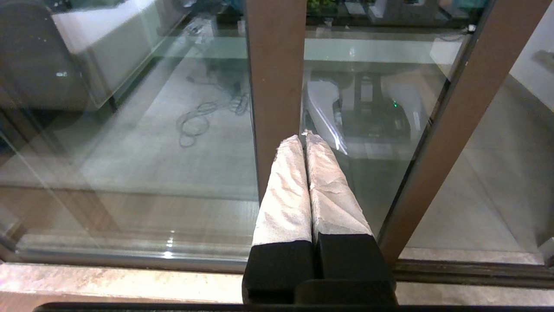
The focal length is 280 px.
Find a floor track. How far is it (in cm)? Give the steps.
Location: (455, 271)
Opposite edges: (473, 284), (474, 262)
Span in the image = sqrt((474 - 473)**2 + (284 - 262)**2) = 22 px
Actual span ~ 8.6 cm
Depth = focal length * actual span / span in the image = 280 * 8.6 / 22 = 109.5 cm
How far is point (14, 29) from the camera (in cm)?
41.3
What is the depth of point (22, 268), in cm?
90.1
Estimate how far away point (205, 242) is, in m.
0.909
